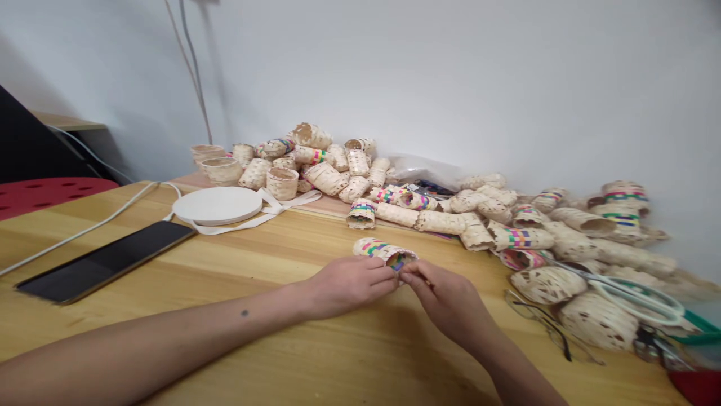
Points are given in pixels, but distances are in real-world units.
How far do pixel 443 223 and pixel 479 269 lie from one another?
0.475 feet

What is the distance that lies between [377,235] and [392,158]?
1.424 ft

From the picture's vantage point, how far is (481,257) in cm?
42.6

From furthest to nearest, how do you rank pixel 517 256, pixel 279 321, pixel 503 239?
1. pixel 517 256
2. pixel 503 239
3. pixel 279 321

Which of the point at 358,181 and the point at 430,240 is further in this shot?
the point at 358,181

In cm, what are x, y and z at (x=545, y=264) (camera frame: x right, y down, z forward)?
(40.3, 17.1, 38.4)

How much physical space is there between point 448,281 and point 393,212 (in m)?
0.267

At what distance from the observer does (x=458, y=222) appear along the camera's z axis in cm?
43.2

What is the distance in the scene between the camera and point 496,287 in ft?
1.136

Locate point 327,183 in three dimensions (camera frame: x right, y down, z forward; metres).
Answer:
(-0.083, -0.072, 0.482)

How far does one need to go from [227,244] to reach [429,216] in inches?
17.08

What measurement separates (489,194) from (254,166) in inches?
26.84

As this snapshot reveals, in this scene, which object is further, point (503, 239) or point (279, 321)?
point (503, 239)

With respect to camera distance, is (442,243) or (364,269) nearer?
(364,269)

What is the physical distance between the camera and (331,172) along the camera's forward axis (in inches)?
19.20

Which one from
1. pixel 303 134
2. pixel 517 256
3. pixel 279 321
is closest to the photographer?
pixel 279 321

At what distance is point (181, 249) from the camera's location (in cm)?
31.0

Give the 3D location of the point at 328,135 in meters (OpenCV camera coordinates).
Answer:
(-0.094, -0.291, 0.568)

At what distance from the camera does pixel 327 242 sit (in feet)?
1.269

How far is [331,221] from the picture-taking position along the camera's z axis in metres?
0.438

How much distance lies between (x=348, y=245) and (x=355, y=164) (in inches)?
12.99

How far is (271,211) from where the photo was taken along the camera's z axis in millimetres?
435

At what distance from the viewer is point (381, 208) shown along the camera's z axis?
45.5 centimetres
